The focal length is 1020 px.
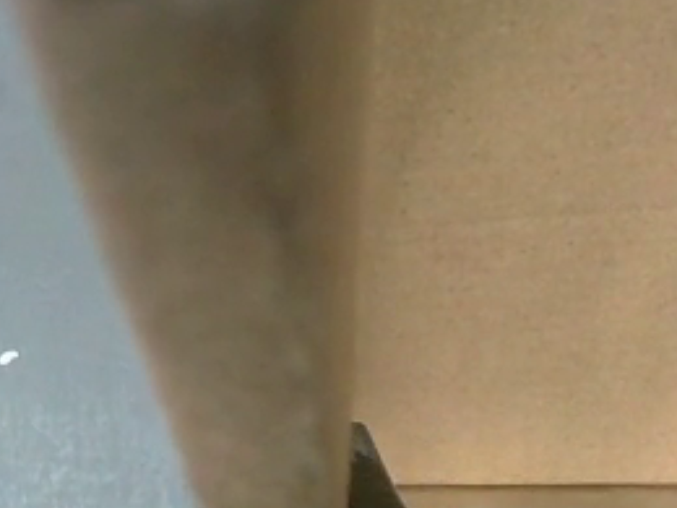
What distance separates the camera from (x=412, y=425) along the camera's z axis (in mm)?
182

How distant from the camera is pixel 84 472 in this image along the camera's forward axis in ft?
0.650

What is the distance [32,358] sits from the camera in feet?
0.664

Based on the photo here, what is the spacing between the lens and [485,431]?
0.598ft
